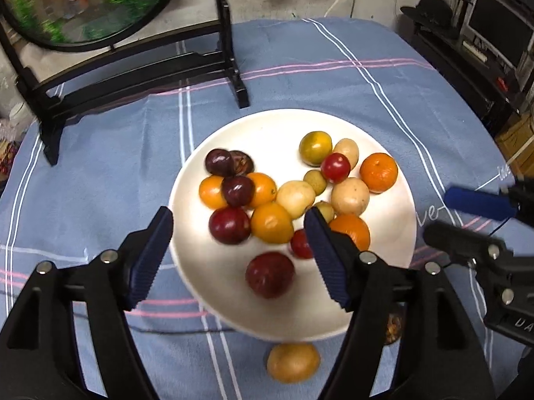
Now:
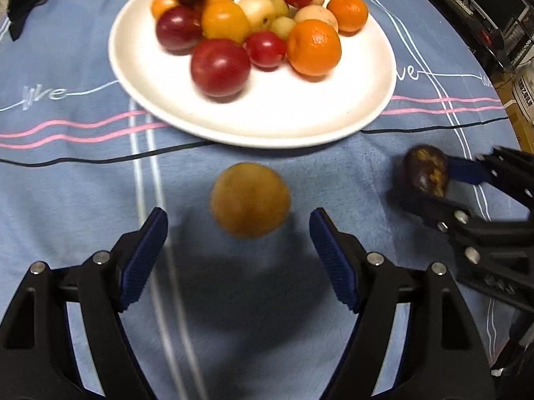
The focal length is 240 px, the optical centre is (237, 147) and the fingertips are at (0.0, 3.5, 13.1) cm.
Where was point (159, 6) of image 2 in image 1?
[207, 195]
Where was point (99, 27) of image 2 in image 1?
[145, 196]
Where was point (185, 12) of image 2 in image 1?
[236, 216]
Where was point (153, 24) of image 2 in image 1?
[204, 216]
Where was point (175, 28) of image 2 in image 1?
[228, 232]
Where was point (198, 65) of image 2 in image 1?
[254, 278]
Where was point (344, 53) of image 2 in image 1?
[372, 227]
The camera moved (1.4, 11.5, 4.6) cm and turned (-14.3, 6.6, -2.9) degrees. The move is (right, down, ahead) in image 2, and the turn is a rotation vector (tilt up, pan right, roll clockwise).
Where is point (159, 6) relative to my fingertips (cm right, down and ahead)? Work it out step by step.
Same point in image 1: (207, 195)
Lens distortion: too large to triangulate
Depth ≈ 17.9 cm
Right of the camera ≈ -6.9 cm
Down from the camera ≈ -12.6 cm
Offset = (right, down, depth) - fingertips = (-6.9, -12.6, 17.9) - (0.0, 3.5, 13.1) = (-6.9, -16.1, 4.8) cm
Between the fingers? no
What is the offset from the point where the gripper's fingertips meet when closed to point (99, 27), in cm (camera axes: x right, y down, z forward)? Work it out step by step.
Same point in image 1: (145, 196)
Lens distortion: too large to triangulate
Depth ≈ 21.2 cm
Right of the camera ≈ -15.6 cm
Down from the camera ≈ -13.5 cm
Offset = (right, down, depth) - fingertips = (-15.6, -13.5, 21.2) - (0.0, 3.5, 13.1) = (-15.6, -17.0, 8.1) cm
Between the fingers? no
